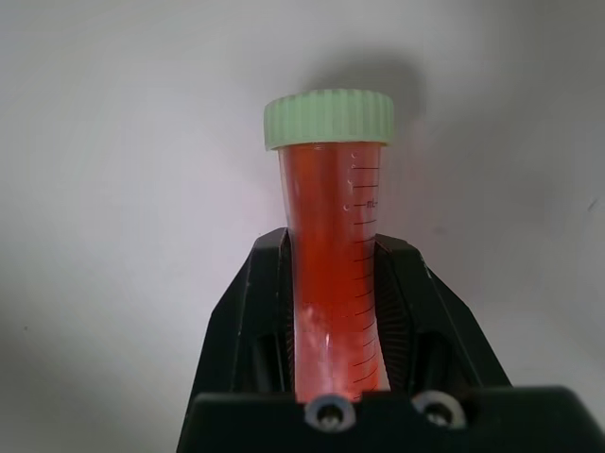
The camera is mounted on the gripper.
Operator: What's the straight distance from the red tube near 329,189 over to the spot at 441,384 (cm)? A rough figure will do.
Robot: 4 centimeters.
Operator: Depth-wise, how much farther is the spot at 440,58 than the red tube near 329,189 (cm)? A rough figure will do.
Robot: 2 centimeters.
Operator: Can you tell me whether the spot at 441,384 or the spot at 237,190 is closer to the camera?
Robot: The spot at 441,384.
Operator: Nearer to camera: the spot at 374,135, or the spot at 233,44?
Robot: The spot at 374,135.
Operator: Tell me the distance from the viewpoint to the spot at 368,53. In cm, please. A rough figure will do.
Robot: 11 centimeters.
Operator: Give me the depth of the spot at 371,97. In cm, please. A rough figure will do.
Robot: 8 centimeters.
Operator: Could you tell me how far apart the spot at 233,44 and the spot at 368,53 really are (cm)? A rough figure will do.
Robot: 4 centimeters.
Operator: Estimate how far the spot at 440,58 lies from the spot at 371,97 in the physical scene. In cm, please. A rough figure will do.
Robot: 4 centimeters.
